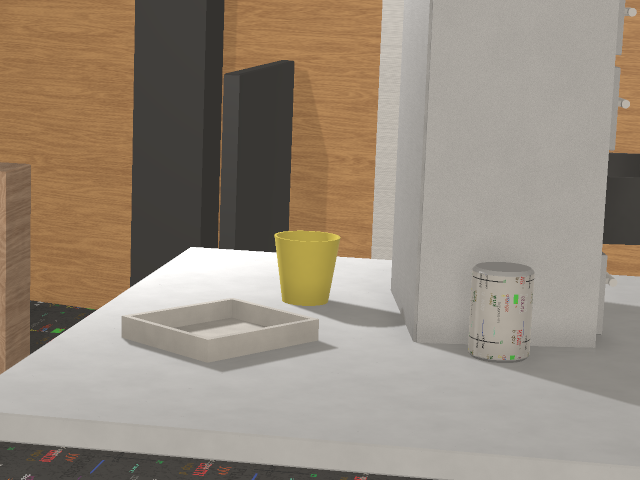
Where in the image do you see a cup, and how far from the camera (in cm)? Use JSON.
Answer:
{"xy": [306, 266], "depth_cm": 208.6}

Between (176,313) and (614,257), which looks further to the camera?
(614,257)

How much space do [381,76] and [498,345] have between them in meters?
2.739

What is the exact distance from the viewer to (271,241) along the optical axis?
184.45 inches

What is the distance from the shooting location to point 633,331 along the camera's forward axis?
2023mm

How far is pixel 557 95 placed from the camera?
1.867 metres

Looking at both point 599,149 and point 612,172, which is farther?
point 612,172

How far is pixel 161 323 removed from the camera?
191.3 cm

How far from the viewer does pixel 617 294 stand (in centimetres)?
226.7

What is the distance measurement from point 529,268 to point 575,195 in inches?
4.78

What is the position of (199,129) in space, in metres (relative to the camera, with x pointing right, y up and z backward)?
(-0.371, 0.340, -4.732)

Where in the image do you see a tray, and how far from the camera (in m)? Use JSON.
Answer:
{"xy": [218, 324], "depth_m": 1.957}

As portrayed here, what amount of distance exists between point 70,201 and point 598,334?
3805 mm

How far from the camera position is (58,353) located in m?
1.789

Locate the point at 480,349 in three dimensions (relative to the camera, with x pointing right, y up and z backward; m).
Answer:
(0.191, -0.130, -1.828)

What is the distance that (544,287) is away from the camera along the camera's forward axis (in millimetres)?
1906

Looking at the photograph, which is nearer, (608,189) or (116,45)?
(608,189)

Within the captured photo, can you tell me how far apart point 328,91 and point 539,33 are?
10.558 ft

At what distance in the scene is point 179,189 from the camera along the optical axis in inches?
187.90
